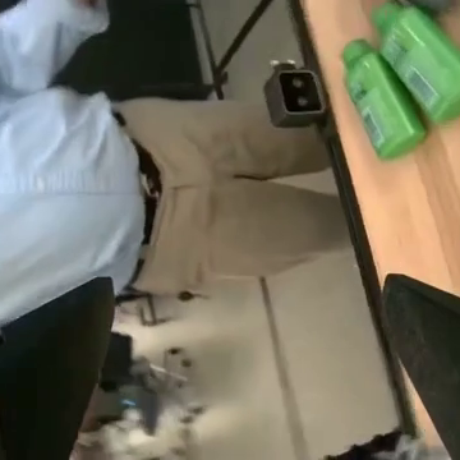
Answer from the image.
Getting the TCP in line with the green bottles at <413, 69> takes 12 cm to the right and 6 cm up.
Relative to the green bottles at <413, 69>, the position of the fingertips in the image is lower.
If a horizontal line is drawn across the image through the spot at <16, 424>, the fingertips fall above it.
